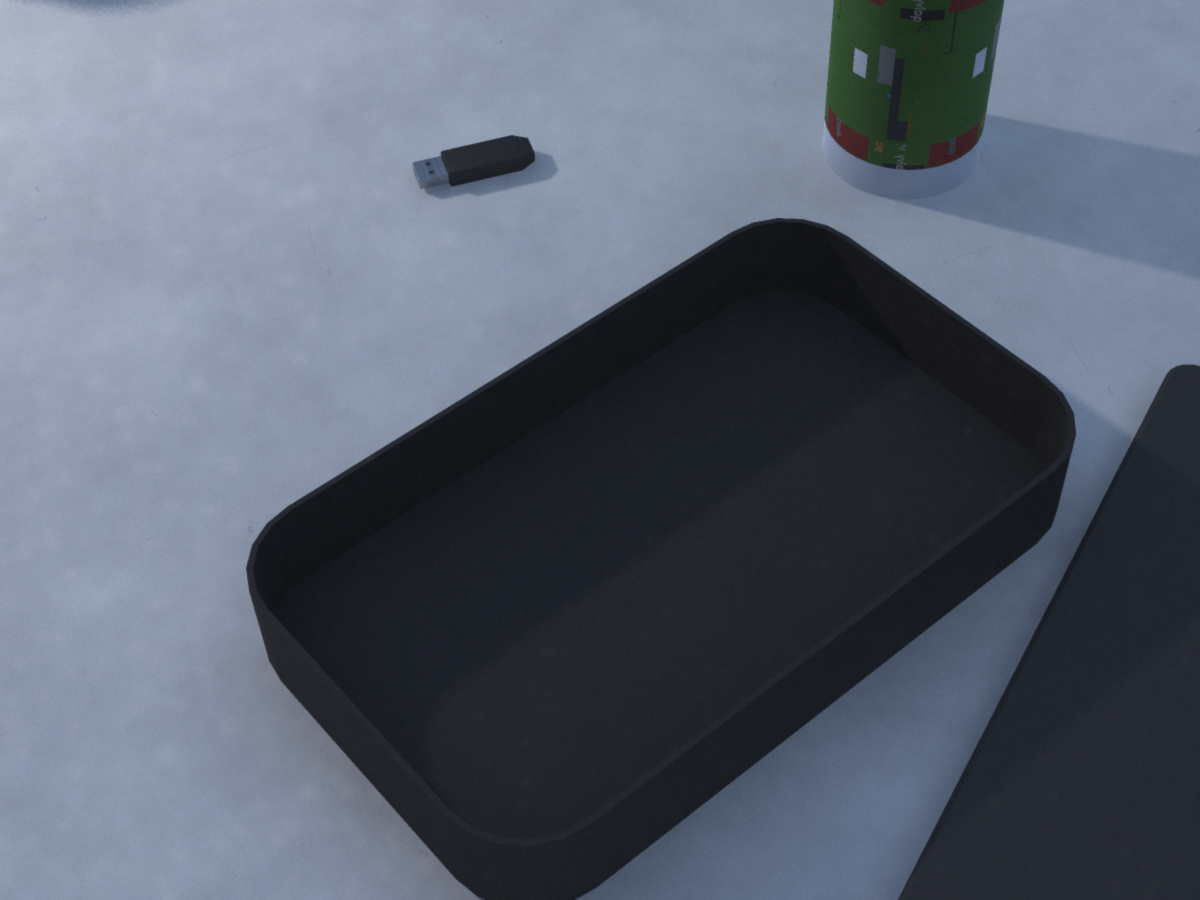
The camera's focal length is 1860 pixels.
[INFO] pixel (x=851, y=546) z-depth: 24 inches
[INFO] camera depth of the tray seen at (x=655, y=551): 24 inches
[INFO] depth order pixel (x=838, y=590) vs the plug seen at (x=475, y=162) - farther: The plug seen at (x=475, y=162)
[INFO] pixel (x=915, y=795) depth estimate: 22 inches
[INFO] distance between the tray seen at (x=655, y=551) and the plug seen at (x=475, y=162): 8 inches
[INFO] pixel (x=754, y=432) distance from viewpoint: 25 inches
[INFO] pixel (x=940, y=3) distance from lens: 26 inches
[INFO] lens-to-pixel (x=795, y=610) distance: 23 inches
